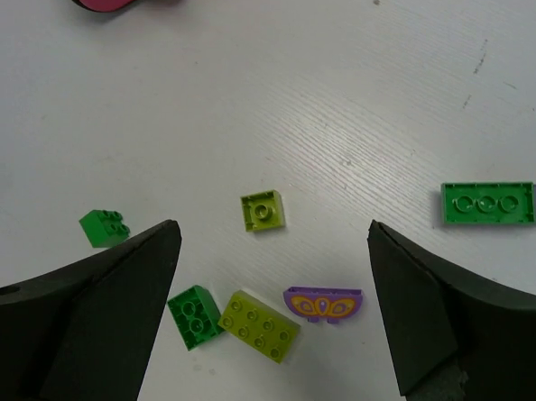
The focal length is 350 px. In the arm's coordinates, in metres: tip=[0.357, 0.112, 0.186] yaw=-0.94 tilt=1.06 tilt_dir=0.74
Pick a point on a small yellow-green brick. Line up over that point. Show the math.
Small yellow-green brick: at (263, 211)
Spot straight below the gripper: (317, 240)
Error right in the image ≈ -0.046 m
Error up in the image ≈ 0.025 m
Image right, in the arm's axes = (cos(yaw), sin(yaw)) = (cos(-0.94), sin(-0.94)) = (0.590, -0.808)
Image up, in the arm's axes = (-sin(yaw), cos(yaw)) = (0.808, 0.590)
Move = error right × image right + error up × image up = -0.046 × (0.590, -0.808) + 0.025 × (0.808, 0.590) = (-0.007, 0.052) m
Target = tip + move = (0.357, 0.112) + (-0.007, 0.052) = (0.350, 0.164) m
Length of the move = √((-0.007)² + 0.052²) = 0.052 m
Lined up to begin with (within 0.02 m)? 0.052 ≥ 0.02, so no
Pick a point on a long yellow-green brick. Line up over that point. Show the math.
Long yellow-green brick: at (260, 326)
Spot straight below the gripper: (317, 240)
Error right in the image ≈ -0.047 m
Error up in the image ≈ -0.072 m
Image right, in the arm's axes = (cos(yaw), sin(yaw)) = (cos(-0.94), sin(-0.94)) = (0.590, -0.808)
Image up, in the arm's axes = (-sin(yaw), cos(yaw)) = (0.808, 0.590)
Move = error right × image right + error up × image up = -0.047 × (0.590, -0.808) + (-0.072) × (0.808, 0.590) = (-0.086, -0.005) m
Target = tip + move = (0.357, 0.112) + (-0.086, -0.005) = (0.271, 0.107) m
Length of the move = √((-0.086)² + (-0.005)²) = 0.086 m
Lined up to begin with (within 0.02 m)? 0.086 ≥ 0.02, so no
